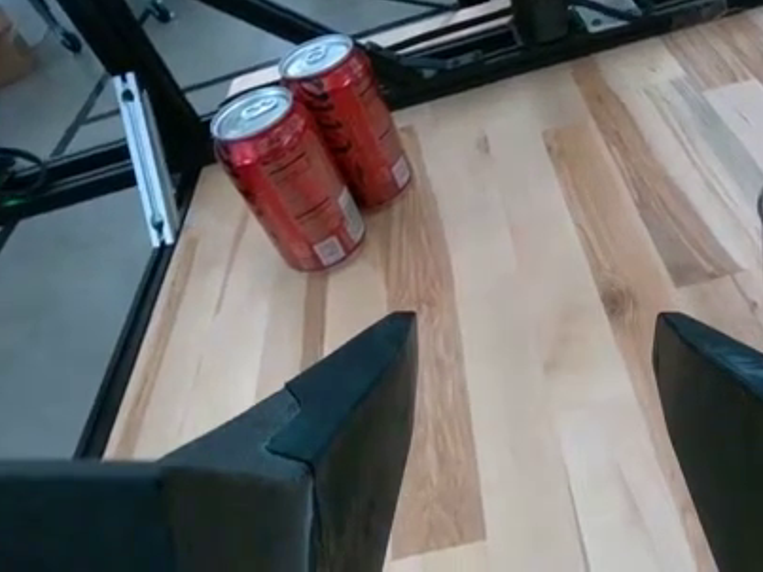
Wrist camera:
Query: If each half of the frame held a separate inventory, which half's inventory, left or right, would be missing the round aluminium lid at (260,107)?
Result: right
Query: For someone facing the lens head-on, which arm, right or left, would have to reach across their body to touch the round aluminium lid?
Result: left
